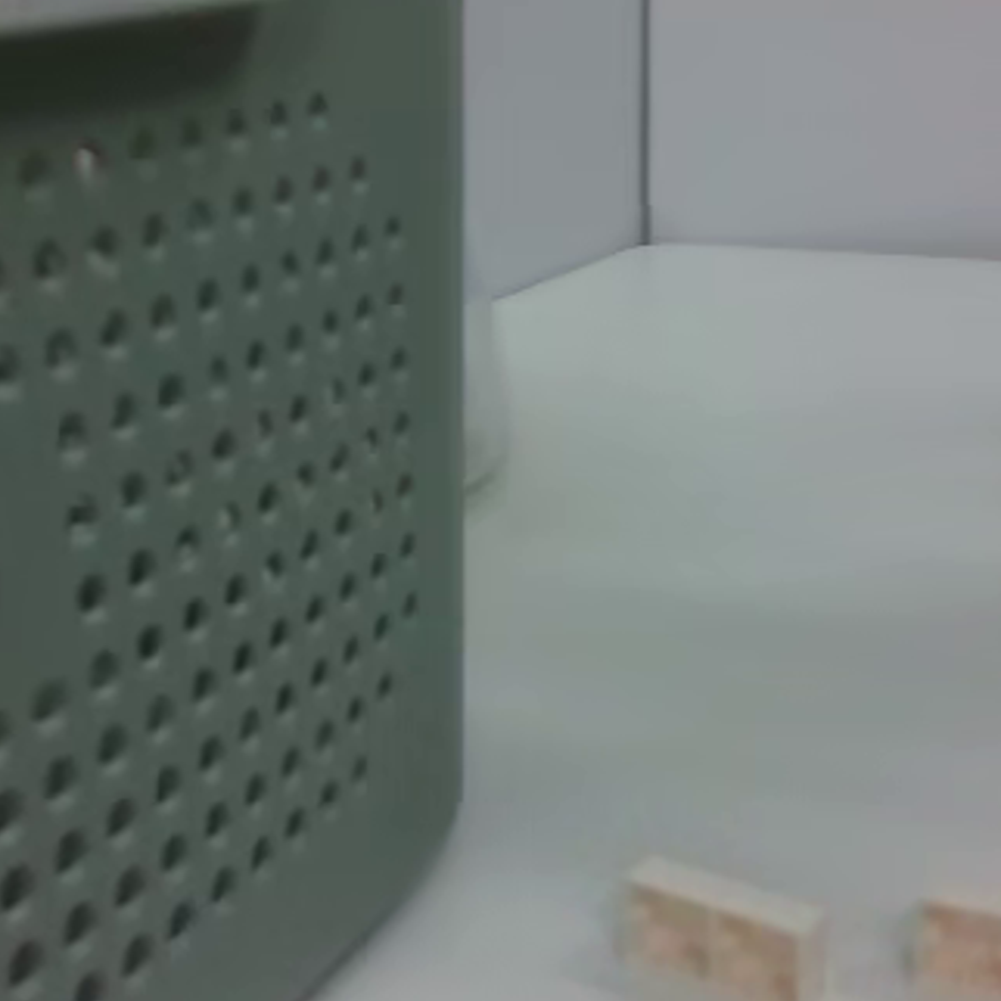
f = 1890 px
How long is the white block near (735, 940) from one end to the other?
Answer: 3.2 cm
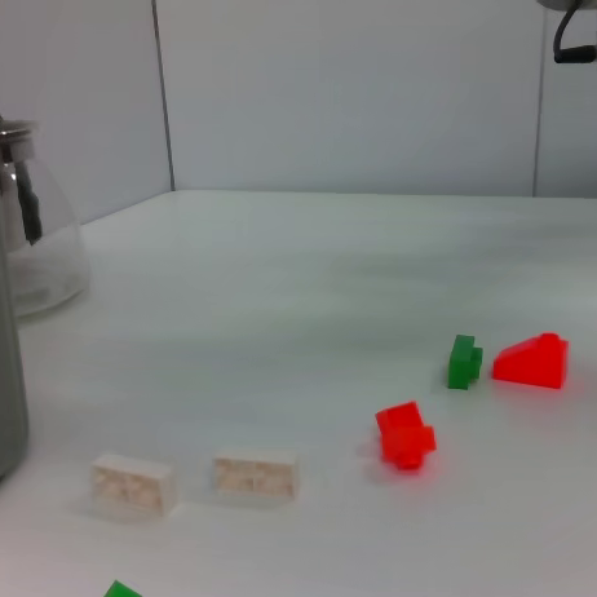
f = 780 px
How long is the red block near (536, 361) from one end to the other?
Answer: 3.0 cm
